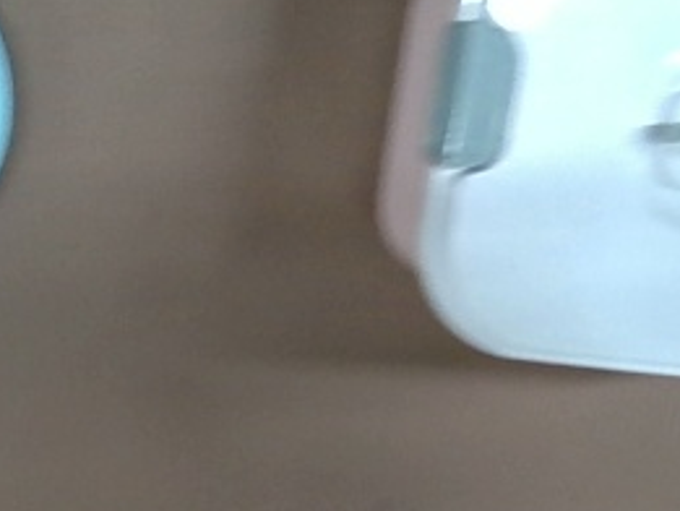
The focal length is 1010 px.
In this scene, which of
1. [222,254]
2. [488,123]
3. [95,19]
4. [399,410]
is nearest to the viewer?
[488,123]

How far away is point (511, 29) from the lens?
473 millimetres

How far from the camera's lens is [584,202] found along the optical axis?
1.630 ft

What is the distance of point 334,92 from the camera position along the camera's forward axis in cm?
61.1

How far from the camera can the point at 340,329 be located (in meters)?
0.63

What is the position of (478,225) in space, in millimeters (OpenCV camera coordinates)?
(64, -13, 482)

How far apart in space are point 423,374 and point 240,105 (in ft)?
0.68

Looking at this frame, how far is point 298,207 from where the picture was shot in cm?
61.4

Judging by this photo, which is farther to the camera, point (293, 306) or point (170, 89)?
point (293, 306)

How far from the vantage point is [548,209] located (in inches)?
19.36

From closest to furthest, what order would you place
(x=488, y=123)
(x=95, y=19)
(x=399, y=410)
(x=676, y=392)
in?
1. (x=488, y=123)
2. (x=95, y=19)
3. (x=399, y=410)
4. (x=676, y=392)

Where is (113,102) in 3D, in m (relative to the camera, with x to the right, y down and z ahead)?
(-0.128, -0.085, 0.572)

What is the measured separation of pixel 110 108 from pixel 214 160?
0.07 metres

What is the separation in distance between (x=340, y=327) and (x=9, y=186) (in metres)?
0.21

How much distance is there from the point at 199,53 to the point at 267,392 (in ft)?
0.68

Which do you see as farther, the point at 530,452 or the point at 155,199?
the point at 530,452

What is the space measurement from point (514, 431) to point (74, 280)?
31.0 cm

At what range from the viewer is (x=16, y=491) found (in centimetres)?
58.6

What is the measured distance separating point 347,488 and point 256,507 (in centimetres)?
6.2

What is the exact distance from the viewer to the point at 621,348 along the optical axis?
51.7 centimetres

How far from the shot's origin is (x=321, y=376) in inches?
25.00

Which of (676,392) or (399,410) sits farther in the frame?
(676,392)

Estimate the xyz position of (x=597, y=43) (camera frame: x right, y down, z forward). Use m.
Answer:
(0.120, -0.098, 0.487)
